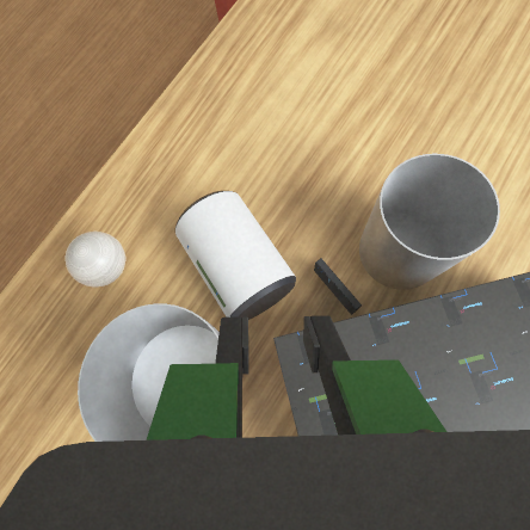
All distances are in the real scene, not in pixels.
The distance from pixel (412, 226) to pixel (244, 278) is 19.3 centimeters.
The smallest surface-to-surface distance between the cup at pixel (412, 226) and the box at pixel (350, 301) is 3.4 centimeters.
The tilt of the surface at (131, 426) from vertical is 5 deg.
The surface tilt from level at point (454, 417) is 0 deg.
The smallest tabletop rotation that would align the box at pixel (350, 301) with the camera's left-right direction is 53 deg.
